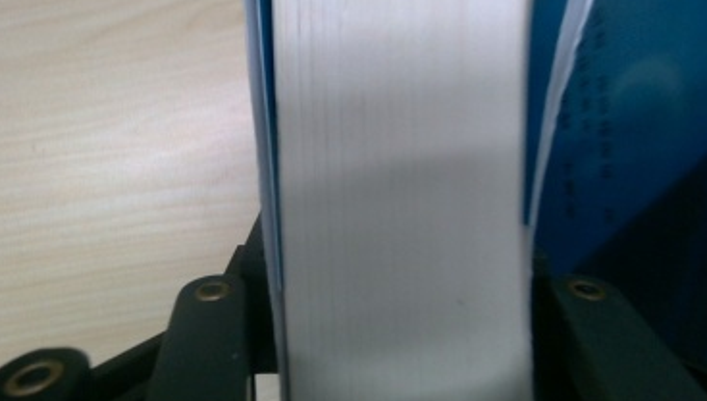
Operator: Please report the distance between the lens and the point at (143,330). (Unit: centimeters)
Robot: Around 28.3 cm.
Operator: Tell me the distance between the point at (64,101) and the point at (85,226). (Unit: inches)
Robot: Estimated: 3.4 in.
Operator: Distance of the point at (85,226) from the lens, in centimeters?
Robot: It's roughly 27.5 cm from the lens.
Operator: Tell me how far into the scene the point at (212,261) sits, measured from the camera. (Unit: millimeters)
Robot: Maybe 287 mm.
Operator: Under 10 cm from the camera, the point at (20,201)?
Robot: no
